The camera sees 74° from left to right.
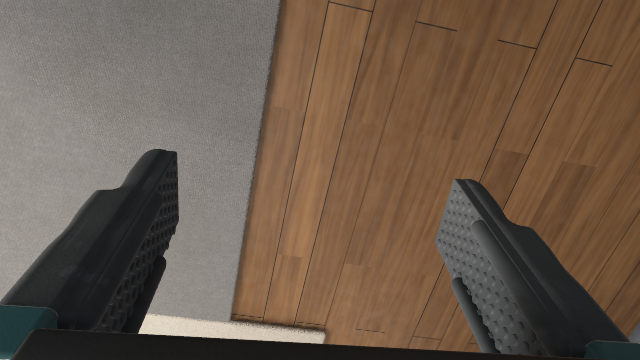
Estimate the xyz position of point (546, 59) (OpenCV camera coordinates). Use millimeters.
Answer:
(698, -371, 1321)

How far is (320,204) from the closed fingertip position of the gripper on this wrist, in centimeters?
137.5

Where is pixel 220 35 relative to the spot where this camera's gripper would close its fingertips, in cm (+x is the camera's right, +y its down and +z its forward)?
(-28.1, -41.7, 106.5)

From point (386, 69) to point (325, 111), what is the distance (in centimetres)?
22.8

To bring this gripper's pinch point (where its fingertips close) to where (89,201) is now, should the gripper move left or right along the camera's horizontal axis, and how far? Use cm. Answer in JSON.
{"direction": "left", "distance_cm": 5.7}

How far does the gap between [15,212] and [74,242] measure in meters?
1.677

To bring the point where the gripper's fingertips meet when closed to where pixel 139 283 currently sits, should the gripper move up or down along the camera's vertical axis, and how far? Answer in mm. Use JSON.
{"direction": "down", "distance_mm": 20}

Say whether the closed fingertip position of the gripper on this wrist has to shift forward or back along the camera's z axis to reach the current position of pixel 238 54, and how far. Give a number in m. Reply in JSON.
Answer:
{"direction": "forward", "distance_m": 1.092}

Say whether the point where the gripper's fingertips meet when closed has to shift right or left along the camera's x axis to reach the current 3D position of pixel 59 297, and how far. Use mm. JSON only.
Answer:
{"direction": "left", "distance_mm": 46}

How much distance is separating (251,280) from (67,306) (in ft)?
5.414

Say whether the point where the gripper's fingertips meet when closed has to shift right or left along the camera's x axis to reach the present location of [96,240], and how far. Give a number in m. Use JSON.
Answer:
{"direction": "left", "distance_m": 0.048}

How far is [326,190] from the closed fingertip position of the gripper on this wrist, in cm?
134.8

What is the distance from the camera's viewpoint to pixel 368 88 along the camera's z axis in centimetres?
133.8

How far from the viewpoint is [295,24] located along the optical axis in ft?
4.069

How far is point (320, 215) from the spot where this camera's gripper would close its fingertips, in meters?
1.399

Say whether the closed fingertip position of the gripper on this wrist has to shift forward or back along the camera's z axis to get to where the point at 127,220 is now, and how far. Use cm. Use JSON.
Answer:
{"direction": "back", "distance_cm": 4.9}

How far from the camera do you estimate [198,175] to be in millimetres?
1420

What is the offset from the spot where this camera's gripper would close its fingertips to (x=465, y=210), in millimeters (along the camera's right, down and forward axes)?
(49, 3, -13)

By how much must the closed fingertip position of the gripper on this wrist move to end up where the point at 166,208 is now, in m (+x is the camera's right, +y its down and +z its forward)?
(-0.046, 0.002, -0.021)

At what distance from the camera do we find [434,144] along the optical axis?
1438 millimetres
